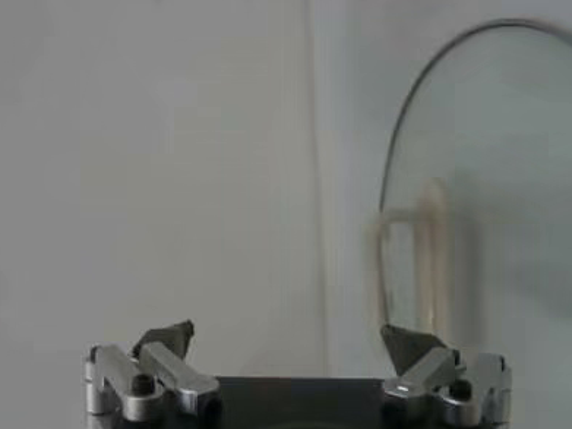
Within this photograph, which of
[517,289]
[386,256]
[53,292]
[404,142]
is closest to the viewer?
[517,289]

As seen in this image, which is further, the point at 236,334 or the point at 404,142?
the point at 236,334

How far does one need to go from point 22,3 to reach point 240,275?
445 mm

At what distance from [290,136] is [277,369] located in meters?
0.309

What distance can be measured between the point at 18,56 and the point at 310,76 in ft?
1.233

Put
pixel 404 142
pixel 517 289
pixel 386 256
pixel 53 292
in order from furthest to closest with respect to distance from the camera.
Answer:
pixel 53 292 > pixel 386 256 > pixel 404 142 > pixel 517 289

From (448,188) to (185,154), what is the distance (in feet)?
1.265

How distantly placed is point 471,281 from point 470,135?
9.2 centimetres

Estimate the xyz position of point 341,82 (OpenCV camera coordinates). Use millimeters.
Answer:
(60, -142, 523)

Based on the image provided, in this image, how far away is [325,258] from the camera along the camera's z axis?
0.643 m

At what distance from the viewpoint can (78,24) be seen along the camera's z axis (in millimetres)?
605

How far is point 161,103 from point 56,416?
0.422 meters

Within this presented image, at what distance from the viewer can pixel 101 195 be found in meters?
0.608

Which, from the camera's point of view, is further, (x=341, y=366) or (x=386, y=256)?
(x=341, y=366)

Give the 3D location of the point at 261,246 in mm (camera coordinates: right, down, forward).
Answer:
(-33, 42, 637)

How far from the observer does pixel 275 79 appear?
0.639 meters

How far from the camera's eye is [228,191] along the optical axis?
0.631 metres

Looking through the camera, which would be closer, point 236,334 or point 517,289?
point 517,289

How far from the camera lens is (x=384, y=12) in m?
0.404

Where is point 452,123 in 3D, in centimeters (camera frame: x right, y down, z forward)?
(10.8, -5.9, 31.6)

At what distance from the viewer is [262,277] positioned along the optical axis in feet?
2.091

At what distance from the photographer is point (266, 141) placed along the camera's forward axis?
638 millimetres

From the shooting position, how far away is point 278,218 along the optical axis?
2.100ft
